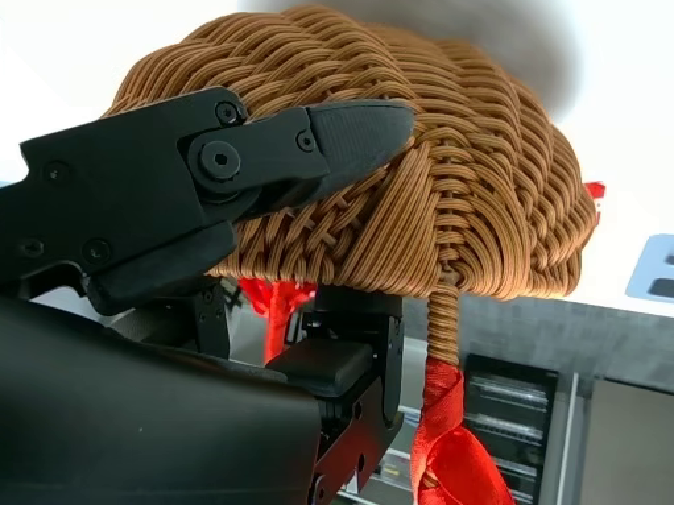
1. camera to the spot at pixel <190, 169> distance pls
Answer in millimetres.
77 millimetres.
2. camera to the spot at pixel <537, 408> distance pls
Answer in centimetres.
249.0 centimetres.
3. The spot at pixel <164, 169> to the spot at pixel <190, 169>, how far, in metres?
0.004 metres.
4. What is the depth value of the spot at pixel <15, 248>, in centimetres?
6.6 centimetres.
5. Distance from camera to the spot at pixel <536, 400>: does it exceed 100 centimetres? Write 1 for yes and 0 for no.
1
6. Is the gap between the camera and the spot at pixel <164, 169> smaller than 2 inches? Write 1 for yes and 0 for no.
0
